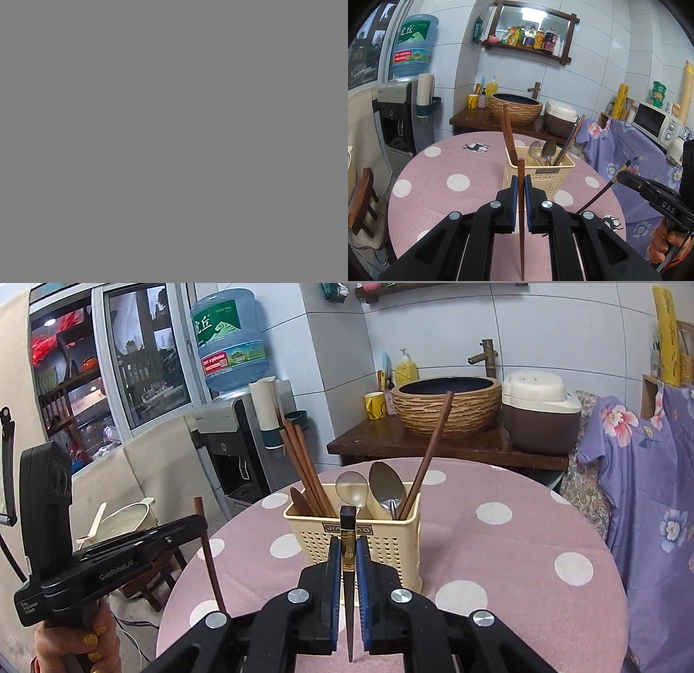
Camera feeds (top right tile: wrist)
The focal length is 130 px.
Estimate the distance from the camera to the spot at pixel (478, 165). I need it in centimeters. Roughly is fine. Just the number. 43
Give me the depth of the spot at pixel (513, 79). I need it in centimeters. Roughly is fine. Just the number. 105
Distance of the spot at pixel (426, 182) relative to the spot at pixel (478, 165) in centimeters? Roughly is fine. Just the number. 19
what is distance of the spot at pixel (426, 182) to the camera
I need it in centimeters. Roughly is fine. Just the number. 30
